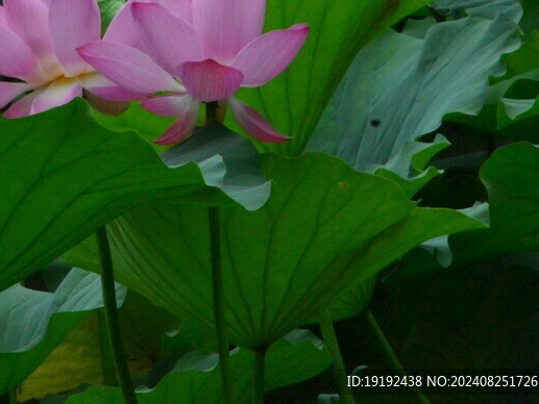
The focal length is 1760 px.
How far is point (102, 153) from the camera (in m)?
1.36
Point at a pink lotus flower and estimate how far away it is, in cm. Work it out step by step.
Position in the image: (197, 47)
Edge pixels: (78, 51), (302, 43)
Size in pixels = √((302 − 78)² + (51 − 43)²) = 224 px
Real size ≈ 17.7 cm
Distance from the camera = focal length × real size / size in pixels = 1760 × 17.7 / 224 = 139.1 cm
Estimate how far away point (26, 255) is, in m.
1.44
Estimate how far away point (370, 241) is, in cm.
149.8
